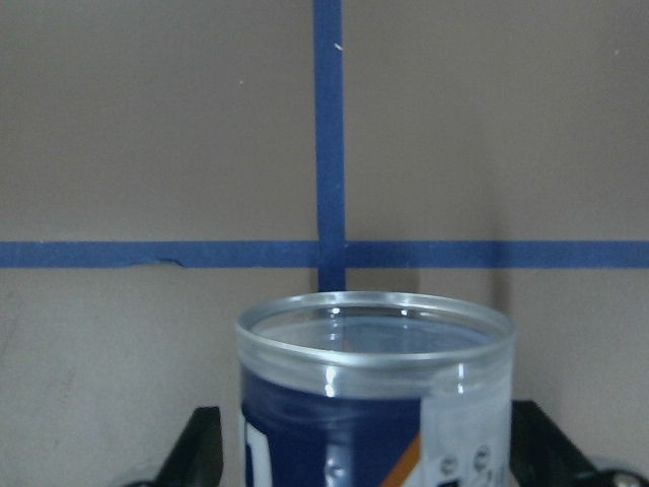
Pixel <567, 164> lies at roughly 167 mm from the camera.
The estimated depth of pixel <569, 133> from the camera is 166 mm.
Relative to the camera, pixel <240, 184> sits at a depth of 173 mm.
